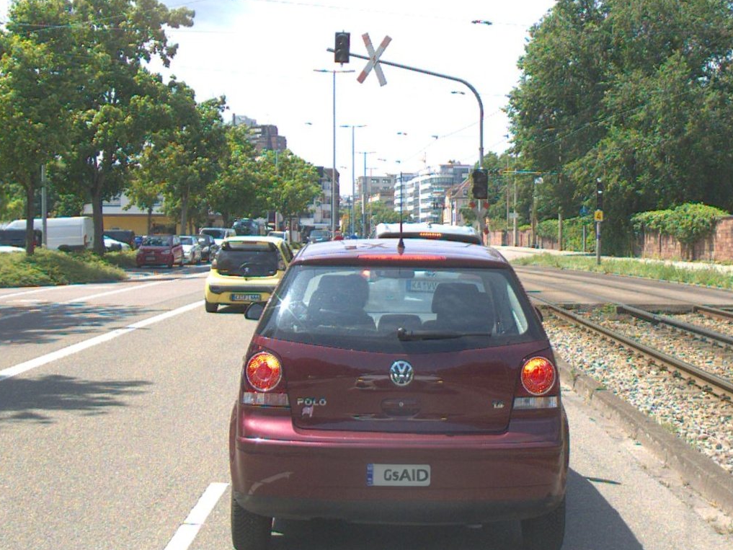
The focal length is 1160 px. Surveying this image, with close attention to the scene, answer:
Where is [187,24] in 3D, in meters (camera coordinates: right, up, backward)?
(-7.94, 10.63, -51.61)

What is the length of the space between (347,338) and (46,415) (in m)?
5.19

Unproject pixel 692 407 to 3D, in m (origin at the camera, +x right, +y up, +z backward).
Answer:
(2.98, -1.15, -10.58)

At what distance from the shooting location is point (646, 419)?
9.24 meters

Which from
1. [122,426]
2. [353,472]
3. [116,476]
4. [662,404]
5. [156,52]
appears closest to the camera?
[353,472]

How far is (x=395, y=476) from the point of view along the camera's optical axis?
16.5 feet

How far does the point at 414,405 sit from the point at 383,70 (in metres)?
25.1

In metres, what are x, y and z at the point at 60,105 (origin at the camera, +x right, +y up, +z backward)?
(-10.73, 5.67, -41.00)

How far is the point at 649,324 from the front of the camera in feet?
67.7

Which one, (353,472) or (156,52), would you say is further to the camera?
(156,52)

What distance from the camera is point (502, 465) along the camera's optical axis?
5.11 m

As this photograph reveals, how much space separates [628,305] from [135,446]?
1661 centimetres

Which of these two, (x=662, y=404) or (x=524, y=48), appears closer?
(x=662, y=404)

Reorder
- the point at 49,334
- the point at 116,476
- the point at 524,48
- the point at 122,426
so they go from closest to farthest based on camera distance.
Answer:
the point at 116,476, the point at 122,426, the point at 49,334, the point at 524,48

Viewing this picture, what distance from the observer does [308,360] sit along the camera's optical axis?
5.21 m

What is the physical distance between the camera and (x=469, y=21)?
80.4 ft

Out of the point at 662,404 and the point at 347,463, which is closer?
the point at 347,463

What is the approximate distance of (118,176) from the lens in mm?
52645

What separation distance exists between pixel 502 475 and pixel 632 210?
66.7 metres

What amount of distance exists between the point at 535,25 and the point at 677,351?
201 ft

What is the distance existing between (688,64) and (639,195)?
318 inches

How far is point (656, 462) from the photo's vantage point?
8209mm

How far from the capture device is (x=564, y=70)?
7212cm
